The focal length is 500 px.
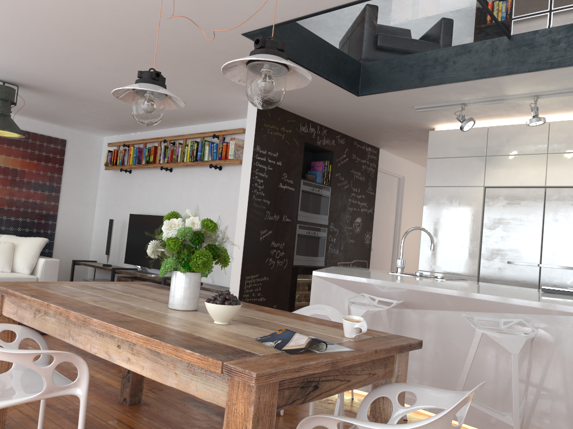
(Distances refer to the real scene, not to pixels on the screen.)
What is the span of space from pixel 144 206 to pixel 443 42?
472 cm

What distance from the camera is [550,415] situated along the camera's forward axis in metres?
2.75

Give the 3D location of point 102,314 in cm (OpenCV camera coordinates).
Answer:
(-70, 38, 188)

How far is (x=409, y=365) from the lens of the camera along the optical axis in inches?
134

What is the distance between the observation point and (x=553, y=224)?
4.56 meters

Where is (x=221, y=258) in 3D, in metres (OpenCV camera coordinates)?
(-0.29, 0.20, 2.24)

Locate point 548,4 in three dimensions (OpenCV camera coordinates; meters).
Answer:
(1.73, -1.39, 3.28)

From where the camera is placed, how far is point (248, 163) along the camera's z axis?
16.6ft

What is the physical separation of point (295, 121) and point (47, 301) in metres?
3.90

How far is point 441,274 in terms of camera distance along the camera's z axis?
5.18 m

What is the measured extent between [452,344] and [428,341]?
17 centimetres

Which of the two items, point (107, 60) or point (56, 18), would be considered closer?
point (56, 18)

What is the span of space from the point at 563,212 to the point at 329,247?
257cm

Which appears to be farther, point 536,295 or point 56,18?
point 56,18

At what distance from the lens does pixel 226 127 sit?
6.15m

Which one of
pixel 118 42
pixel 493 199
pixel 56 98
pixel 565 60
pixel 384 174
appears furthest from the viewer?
pixel 384 174

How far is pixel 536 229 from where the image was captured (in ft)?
15.3

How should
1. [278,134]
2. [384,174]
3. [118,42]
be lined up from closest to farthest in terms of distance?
[118,42] → [278,134] → [384,174]

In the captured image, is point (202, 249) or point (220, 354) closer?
point (220, 354)

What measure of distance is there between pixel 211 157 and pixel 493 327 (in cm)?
405

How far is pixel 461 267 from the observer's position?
5057mm

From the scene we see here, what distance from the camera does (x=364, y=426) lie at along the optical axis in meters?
1.36

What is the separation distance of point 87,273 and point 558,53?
7.07 m
